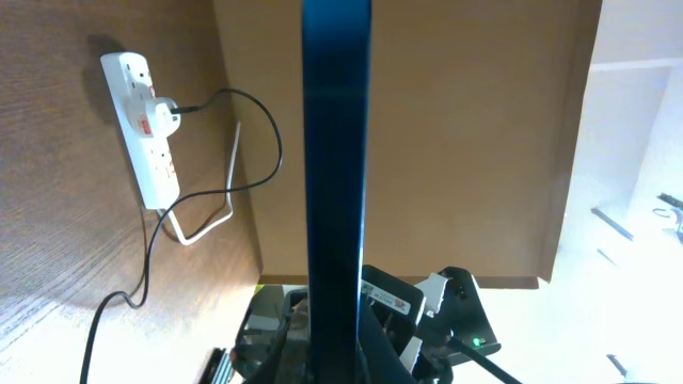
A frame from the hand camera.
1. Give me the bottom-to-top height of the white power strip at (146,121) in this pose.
Roughly 5.9cm.
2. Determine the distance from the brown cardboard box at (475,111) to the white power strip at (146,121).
Roughly 67.3cm.
